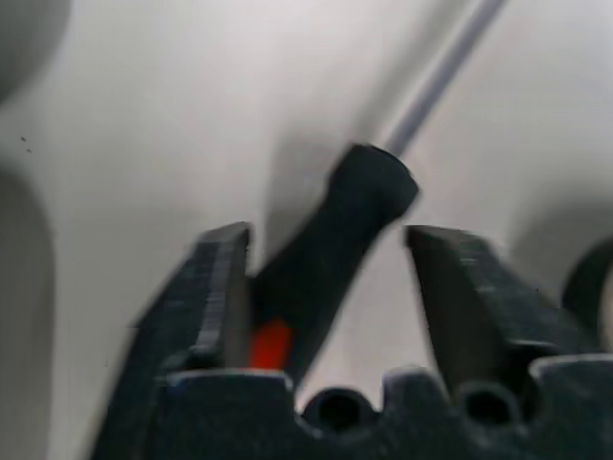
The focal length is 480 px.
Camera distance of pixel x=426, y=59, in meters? ~0.119 meters
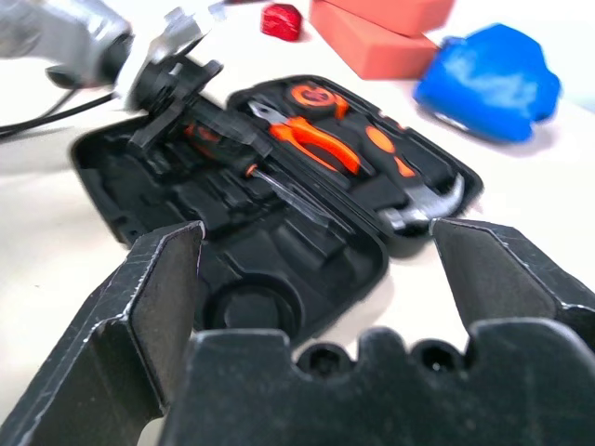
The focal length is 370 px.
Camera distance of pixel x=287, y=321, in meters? ~0.216 meters
